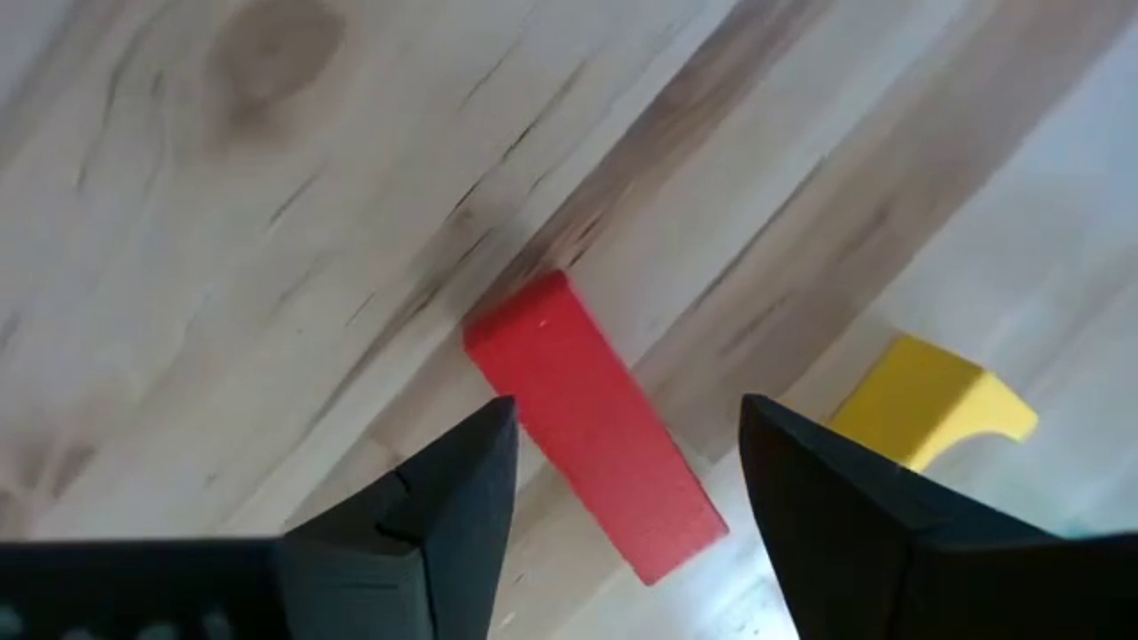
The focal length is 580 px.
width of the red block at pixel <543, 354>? about 0.027m
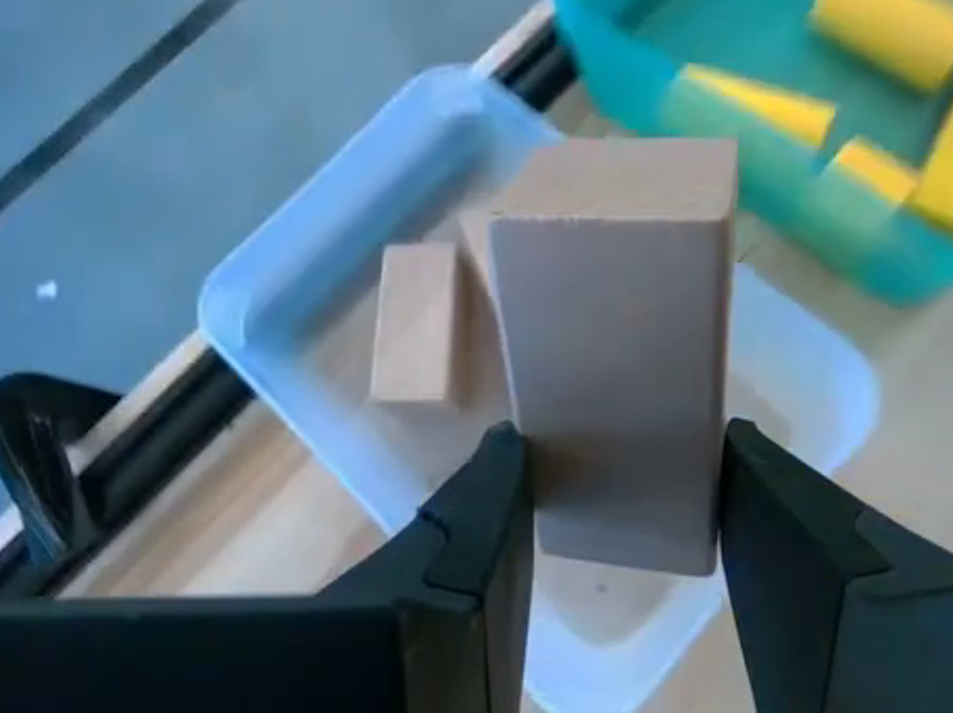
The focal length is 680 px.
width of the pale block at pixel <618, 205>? about 0.028m
